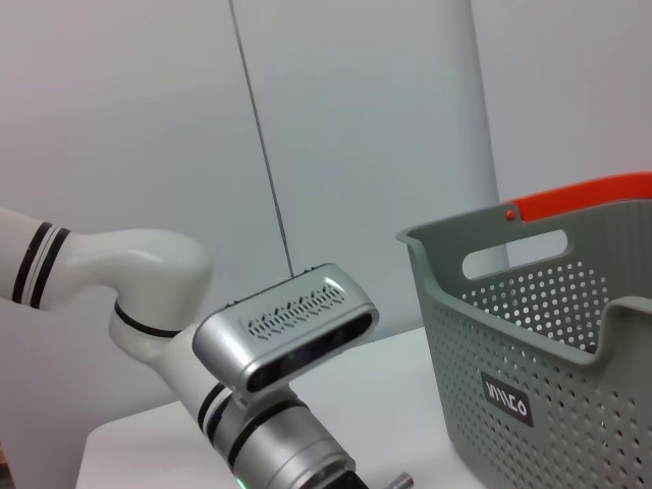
Query: Can you see whether pixel x=65, y=310 or pixel x=628, y=386 is farther from the camera?
Result: pixel x=65, y=310
Query: Can you see whether pixel x=339, y=364 or pixel x=636, y=392 is farther from the camera?
Result: pixel x=339, y=364
Query: Can you see whether pixel x=483, y=240 or pixel x=310, y=143 is farther from the camera?
Result: pixel x=310, y=143
Query: Looking at this photo, what's the depth of pixel x=611, y=25, in centimeters? A rough figure will do.
Result: 75
